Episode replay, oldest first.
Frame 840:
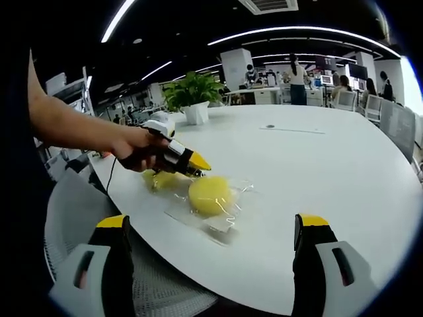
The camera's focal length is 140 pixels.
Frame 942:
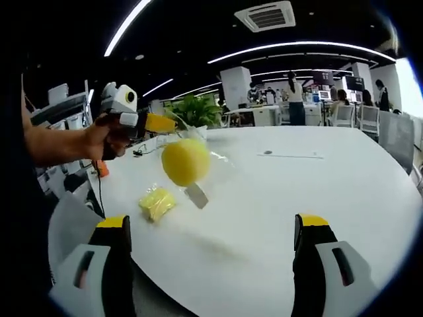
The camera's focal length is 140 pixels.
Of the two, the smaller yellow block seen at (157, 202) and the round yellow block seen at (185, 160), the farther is the smaller yellow block.
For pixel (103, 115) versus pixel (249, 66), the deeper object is pixel (249, 66).
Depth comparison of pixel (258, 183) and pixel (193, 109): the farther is pixel (193, 109).
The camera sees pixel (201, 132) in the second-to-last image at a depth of 68.9 centimeters.
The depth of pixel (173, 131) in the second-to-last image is 35.1 centimeters.
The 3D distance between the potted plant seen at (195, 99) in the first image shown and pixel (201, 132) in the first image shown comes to 22.4 centimeters.
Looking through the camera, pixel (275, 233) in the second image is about 21.8 centimeters away.
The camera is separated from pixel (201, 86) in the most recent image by 567.6 centimeters.
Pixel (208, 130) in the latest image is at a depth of 137.7 centimeters.
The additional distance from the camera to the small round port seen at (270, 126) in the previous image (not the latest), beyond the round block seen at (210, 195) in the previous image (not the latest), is 33.9 centimeters.
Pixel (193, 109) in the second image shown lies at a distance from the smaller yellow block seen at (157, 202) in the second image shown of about 57.5 centimeters.
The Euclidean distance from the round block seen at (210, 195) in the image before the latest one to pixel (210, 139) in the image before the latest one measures 36.3 centimeters.
